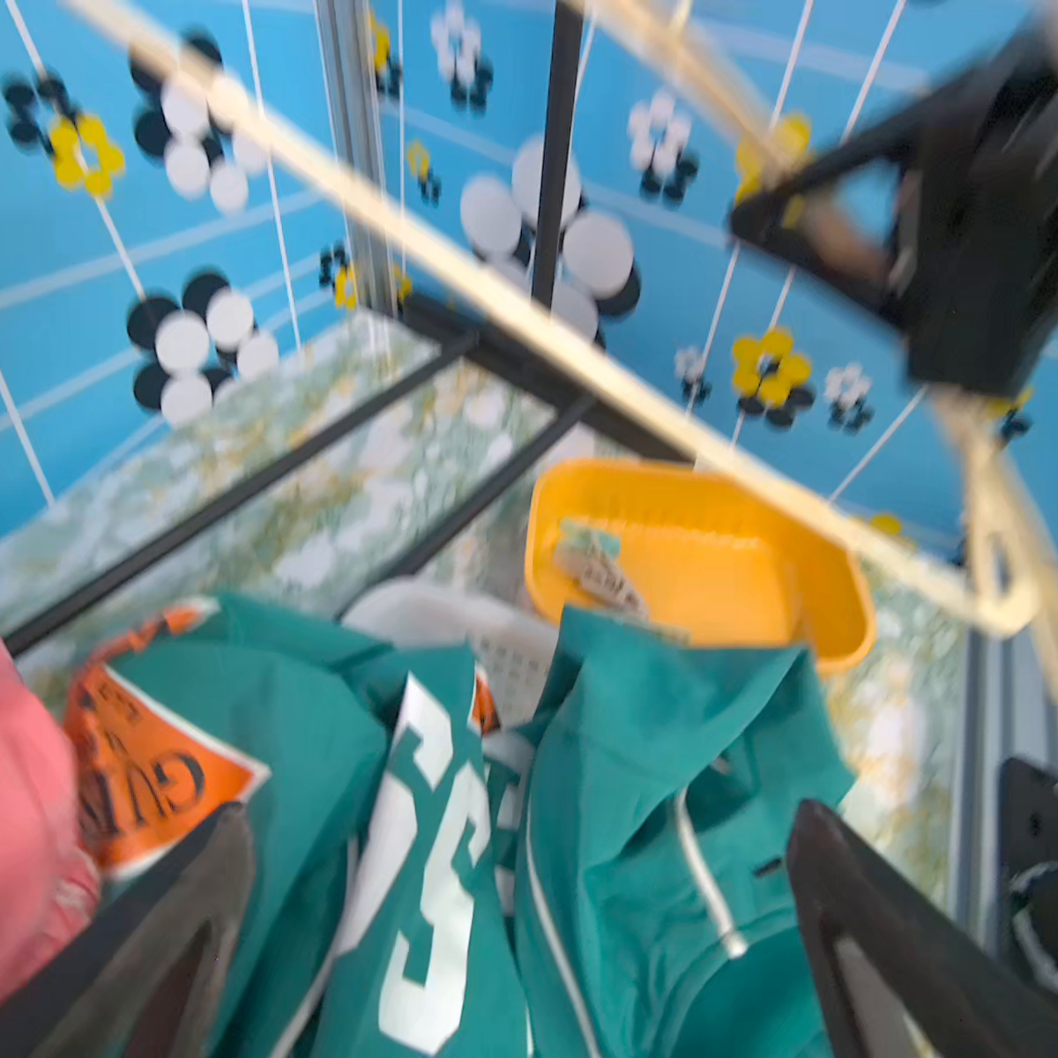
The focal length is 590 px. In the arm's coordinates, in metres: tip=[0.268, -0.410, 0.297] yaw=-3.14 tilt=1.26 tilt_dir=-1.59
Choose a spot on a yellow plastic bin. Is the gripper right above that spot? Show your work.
Yellow plastic bin: at (735, 575)
Going straight down, the gripper lands at: (481, 986)
Error right in the image ≈ 0.209 m
Error up in the image ≈ 0.280 m
Image right, in the arm's axes = (cos(yaw), sin(yaw)) = (cos(-3.14), sin(-3.14)) = (-1.000, -0.002)
Image up, in the arm's axes = (-sin(yaw), cos(yaw)) = (0.002, -1.000)
Move = error right × image right + error up × image up = 0.209 × (-1.000, -0.002) + 0.280 × (0.002, -1.000) = (-0.208, -0.280) m
Target = tip + move = (0.268, -0.410) + (-0.208, -0.280) = (0.060, -0.690) m
Distance to move = √((-0.208)² + (-0.280)²) = 0.349 m
Lined up (within 0.02 m)? 0.349 ≥ 0.02, so no
